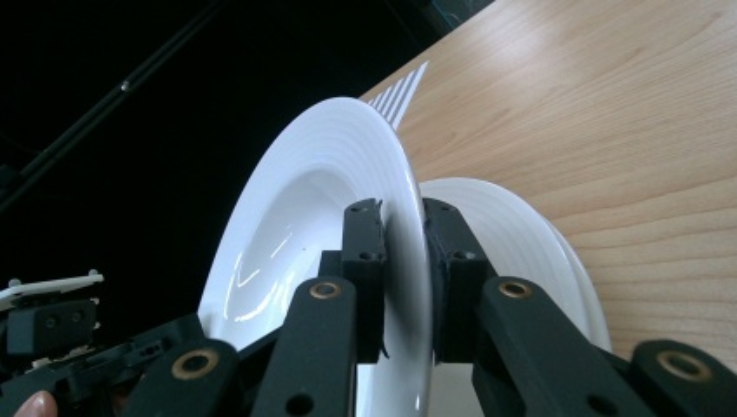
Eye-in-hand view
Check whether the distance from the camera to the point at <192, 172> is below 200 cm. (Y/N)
Y.
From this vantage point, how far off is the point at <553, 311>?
6.3 cm.
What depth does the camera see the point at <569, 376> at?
4.9 cm.
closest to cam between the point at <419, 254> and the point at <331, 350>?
The point at <331, 350>.
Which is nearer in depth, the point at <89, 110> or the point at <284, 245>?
The point at <284, 245>.
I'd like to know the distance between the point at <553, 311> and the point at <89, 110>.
129.8 cm.
